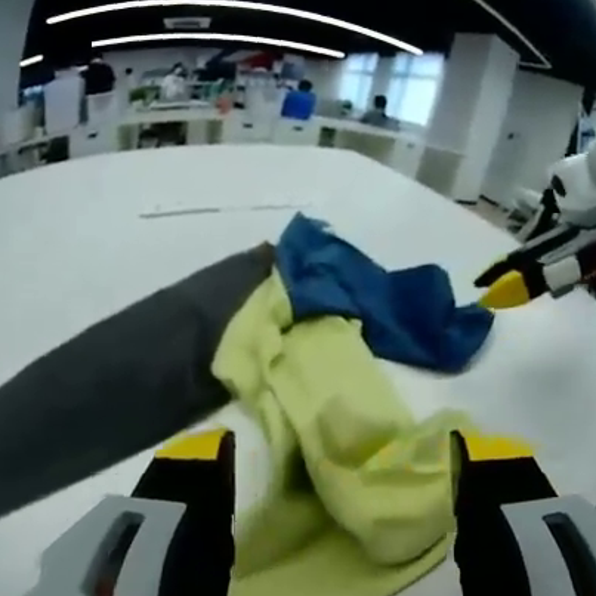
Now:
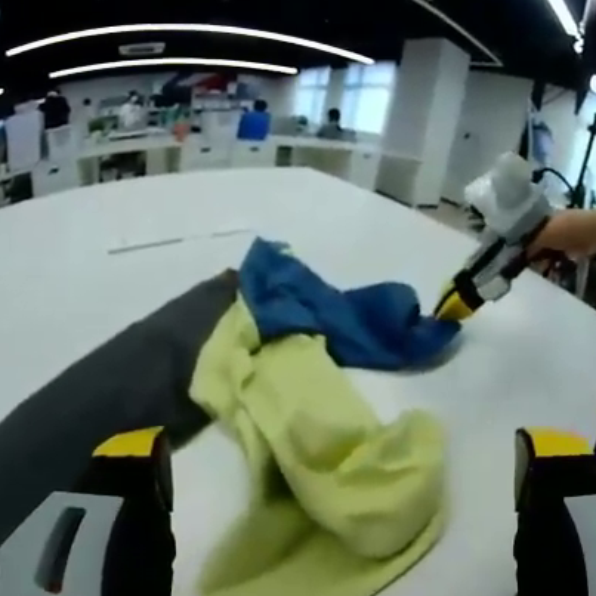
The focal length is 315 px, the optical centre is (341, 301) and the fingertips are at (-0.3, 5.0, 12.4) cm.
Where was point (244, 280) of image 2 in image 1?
[281, 255]
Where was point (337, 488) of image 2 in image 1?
[362, 487]
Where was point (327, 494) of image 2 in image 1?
[351, 492]
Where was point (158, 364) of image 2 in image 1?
[182, 334]
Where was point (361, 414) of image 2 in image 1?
[394, 409]
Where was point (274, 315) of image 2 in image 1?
[309, 294]
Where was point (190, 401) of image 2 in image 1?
[211, 376]
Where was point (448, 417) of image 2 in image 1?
[481, 422]
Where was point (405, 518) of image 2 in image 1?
[430, 525]
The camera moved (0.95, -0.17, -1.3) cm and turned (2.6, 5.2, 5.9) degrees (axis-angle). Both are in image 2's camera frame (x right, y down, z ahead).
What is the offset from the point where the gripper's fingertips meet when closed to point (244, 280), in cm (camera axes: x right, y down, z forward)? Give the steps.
Same point in image 1: (281, 255)
Lens distortion: small
Without the rotation = (281, 255) rotated by (-2.6, -5.2, -5.9) degrees = (247, 277)
Shift in x = 247 − 244 = 3 px, too small to triangulate
Estimated depth ≈ 31.2 cm
Right of the camera ≈ -9.9 cm
Down from the camera ≈ -2.1 cm
From the fingertips = (right, down, depth) − fingertips = (-9.9, -2.1, 31.2) − (-0.3, 5.0, 12.4) = (-9.6, -7.1, 18.8) cm
Between the fingers? no
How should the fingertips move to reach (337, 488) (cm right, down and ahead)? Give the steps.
Same point in image 1: (362, 487)
Lens distortion: too large to triangulate
Estimated depth ≈ 14.4 cm
Right of the camera ≈ -0.2 cm
Down from the camera ≈ 9.8 cm
From the fingertips = (right, down, depth) − fingertips = (-0.2, 9.8, 14.4) − (-0.3, 5.0, 12.4) = (0.1, 4.8, 2.0) cm
Between the fingers? no
